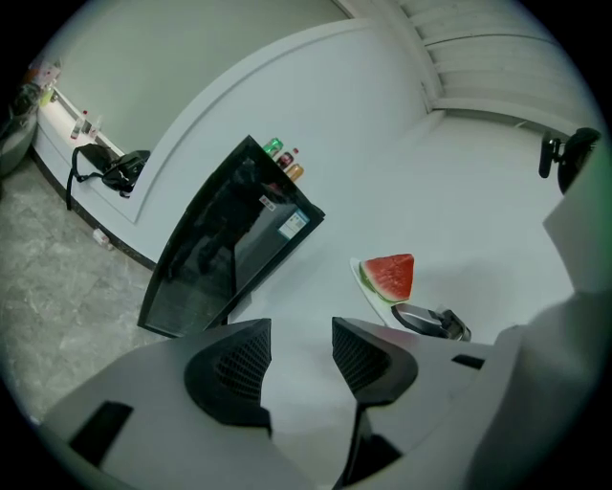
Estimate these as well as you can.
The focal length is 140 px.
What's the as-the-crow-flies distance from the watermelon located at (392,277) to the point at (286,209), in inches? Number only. 15.6
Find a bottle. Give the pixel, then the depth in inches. (284,160), 24.5 inches
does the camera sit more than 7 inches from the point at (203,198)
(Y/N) Y.
